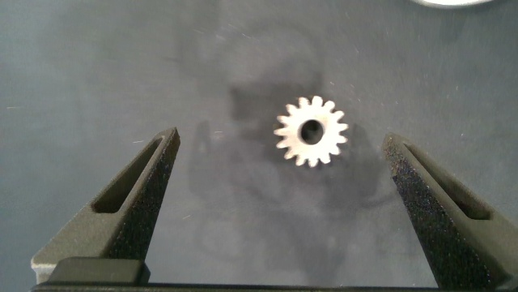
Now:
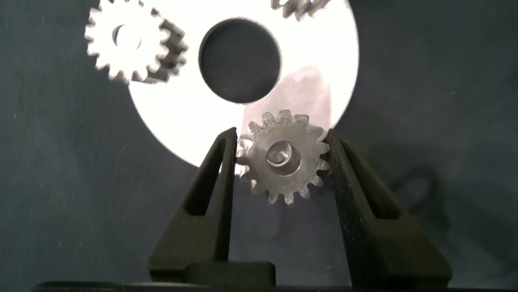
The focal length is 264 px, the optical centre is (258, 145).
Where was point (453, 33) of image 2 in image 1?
out of view
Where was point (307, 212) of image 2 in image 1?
[465, 67]
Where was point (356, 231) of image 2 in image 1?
on the gripper
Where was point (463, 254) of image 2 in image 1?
out of view
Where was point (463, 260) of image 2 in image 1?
out of view
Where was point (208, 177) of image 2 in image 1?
on the gripper
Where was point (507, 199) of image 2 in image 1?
out of view
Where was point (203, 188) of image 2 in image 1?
on the gripper
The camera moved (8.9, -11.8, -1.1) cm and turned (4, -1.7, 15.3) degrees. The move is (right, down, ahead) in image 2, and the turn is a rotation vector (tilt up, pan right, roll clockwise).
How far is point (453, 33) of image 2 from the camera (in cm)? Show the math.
In image 1: out of view, so can't triangulate
Depth by eye ≈ 16.3 cm
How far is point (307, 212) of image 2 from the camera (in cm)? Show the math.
In image 1: (465, 67)
Lens distortion: small
Corrected for the turn = (465, 67) rotated by (-4, 1.7, -15.3) degrees = (447, 33)
Shift in y = 33 - 212 = -179 px
Pixels from centre = 33 - 145 = -112 px
Depth = (focal length · move down - pixels from centre · move ahead) / shift = (264 · (-11.8) - (-112) · (-1.1)) / (-179) = (-3115.2 - 123.2) / (-179) = -3238.4 / (-179) = 18.1 cm
